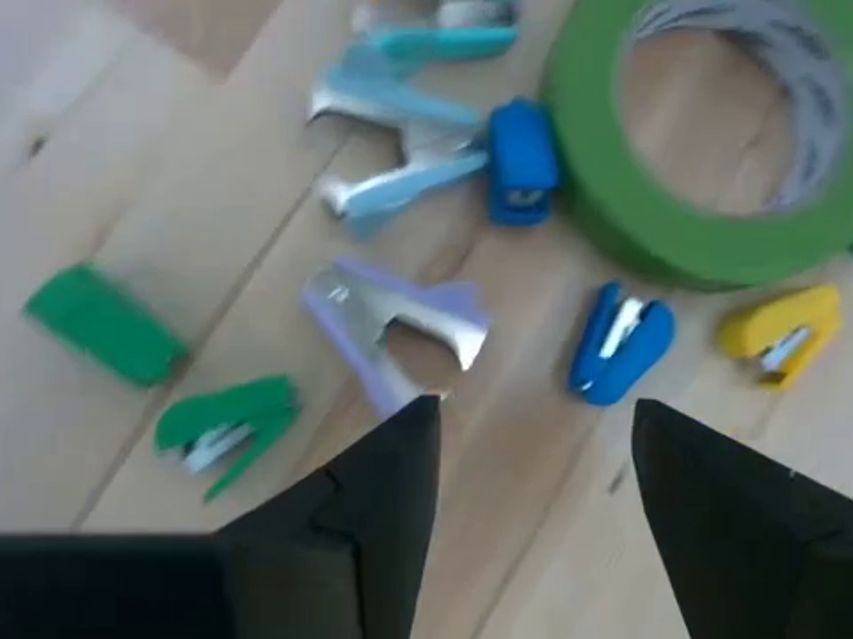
Prompt: The green block at pixel (x=102, y=323): how far in front of the fingers, along the direction the hand points?
A) 0.051m
B) 0.078m
Response: A) 0.051m

Prompt: the pale blue staple remover at pixel (x=409, y=149) relative to the jaws, all three axes please
A) left: 0.034m / up: 0.043m / forward: 0.089m
B) right: 0.034m / up: 0.043m / forward: 0.089m
C) left: 0.034m / down: 0.043m / forward: 0.089m
D) right: 0.034m / down: 0.043m / forward: 0.089m
Response: A) left: 0.034m / up: 0.043m / forward: 0.089m

Prompt: Which way is the small blue stapler at pixel (x=621, y=338), left or right of the gripper jaws?
A) right
B) left
Response: A) right

Prompt: How much must you move, and which ways, to put your fingers on the green stapler at pixel (x=230, y=426)?
A) left: 0.084m / up: 0.031m / forward: 0.049m
B) right: 0.084m / down: 0.031m / forward: 0.049m
C) left: 0.084m / down: 0.031m / forward: 0.049m
D) right: 0.084m / up: 0.031m / forward: 0.049m
Response: C) left: 0.084m / down: 0.031m / forward: 0.049m

Prompt: How far away from the viewer does the lilac staple remover at pixel (x=359, y=320) sit?
A) 0.399m
B) 0.173m
C) 0.263m
Response: B) 0.173m

Prompt: What is the forward (approach-axis) distance from the jaw tips to the small yellow stapler at pixel (x=781, y=332)?
A) 0.080m
B) 0.221m
C) 0.369m
D) 0.133m
Response: A) 0.080m

Prompt: Shift the hand to face the green block at pixel (x=102, y=323): how much over and up or down?
A) left: 0.116m / up: 0.000m
B) right: 0.116m / up: 0.000m
Response: A) left: 0.116m / up: 0.000m

Prompt: How far is it, along the gripper's heading, from the fingertips to the small blue stapler at pixel (x=621, y=338)?
A) 0.028m
B) 0.046m
C) 0.075m
D) 0.017m
Response: C) 0.075m

